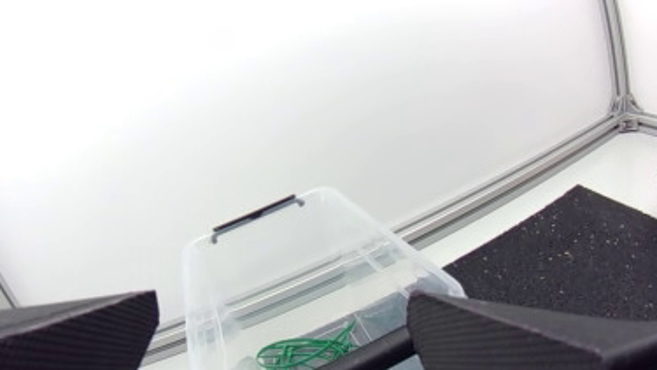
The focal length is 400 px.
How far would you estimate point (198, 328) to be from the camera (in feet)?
0.950

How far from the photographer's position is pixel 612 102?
794mm

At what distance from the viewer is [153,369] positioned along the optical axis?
1.688 feet

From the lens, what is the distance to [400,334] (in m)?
0.219

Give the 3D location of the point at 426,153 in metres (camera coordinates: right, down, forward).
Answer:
(0.164, -0.053, 0.647)

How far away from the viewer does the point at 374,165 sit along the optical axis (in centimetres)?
61.9

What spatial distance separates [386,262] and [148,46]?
1.313 ft

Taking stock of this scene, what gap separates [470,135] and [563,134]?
28.1 cm

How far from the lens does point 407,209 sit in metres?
0.662

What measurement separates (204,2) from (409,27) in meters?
0.309

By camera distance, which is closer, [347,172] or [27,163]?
[27,163]

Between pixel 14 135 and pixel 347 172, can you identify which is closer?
pixel 14 135

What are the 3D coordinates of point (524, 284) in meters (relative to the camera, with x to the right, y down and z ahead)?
(0.258, 0.126, 0.461)

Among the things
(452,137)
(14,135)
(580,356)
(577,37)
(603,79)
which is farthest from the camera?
(603,79)

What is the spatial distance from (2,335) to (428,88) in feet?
2.105

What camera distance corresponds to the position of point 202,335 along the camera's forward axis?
28.8cm

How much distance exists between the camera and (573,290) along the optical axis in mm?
418

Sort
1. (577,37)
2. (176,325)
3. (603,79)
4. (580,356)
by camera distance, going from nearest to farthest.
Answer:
(580,356), (176,325), (577,37), (603,79)

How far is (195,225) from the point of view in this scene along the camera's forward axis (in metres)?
0.547

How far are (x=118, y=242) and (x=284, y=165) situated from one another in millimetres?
271

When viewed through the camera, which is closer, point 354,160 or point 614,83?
point 354,160

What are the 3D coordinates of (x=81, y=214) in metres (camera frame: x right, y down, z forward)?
(-0.349, 0.041, 0.485)

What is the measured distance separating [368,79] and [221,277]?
0.352 meters
